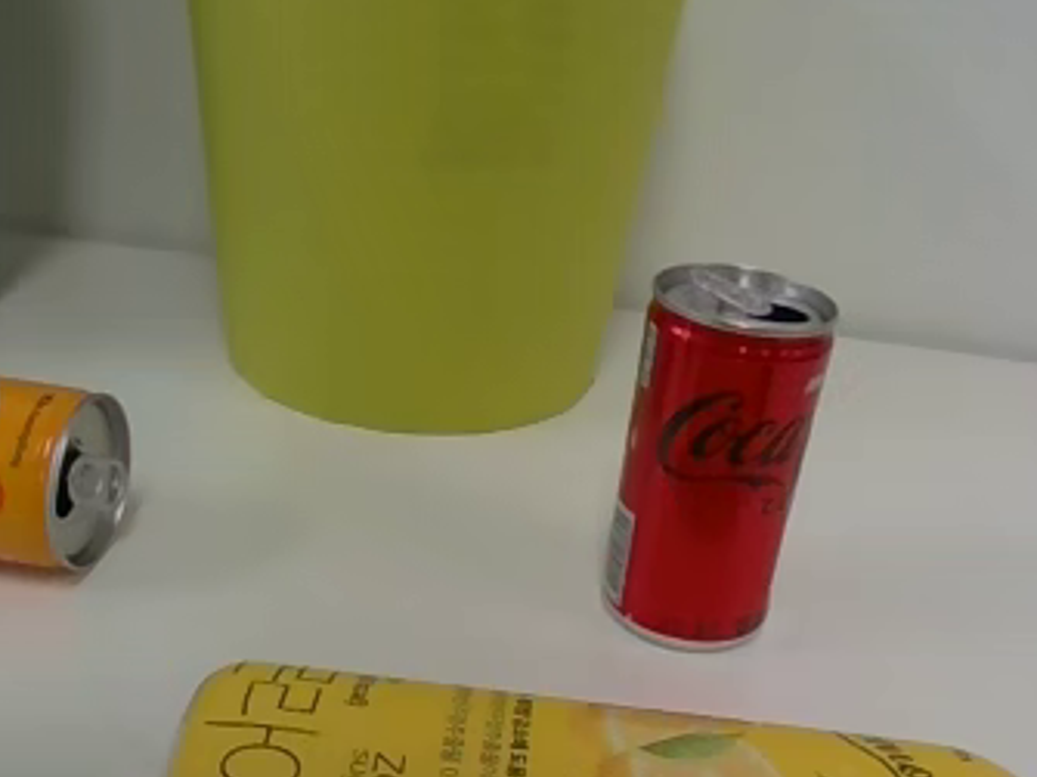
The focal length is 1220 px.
Q: How far does the light green bin located at (x=428, y=63) lie from the point of view of this shot? Measure in centimetres. Leave out the unit.
A: 38.7
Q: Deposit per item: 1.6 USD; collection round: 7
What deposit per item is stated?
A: 1.6 USD
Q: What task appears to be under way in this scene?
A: Possibly clearing away empty drink containers
Q: How wide must the gripper open to fit around the red can located at (x=716, y=453)? Measure in centimetres. Leave out the unit.
A: 5.0
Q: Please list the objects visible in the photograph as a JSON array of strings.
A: ["green bin", "red Coca-Cola can", "orange can", "yellow can"]
Q: What's the depth to the red can located at (x=716, y=453)? Measure in centimetres. Leave out the unit.
A: 32.8
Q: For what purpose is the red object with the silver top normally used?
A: Holding a soft drink
Q: So how long's the red can located at (x=716, y=453)? Measure in centimetres. Leave out the unit.
A: 11.1
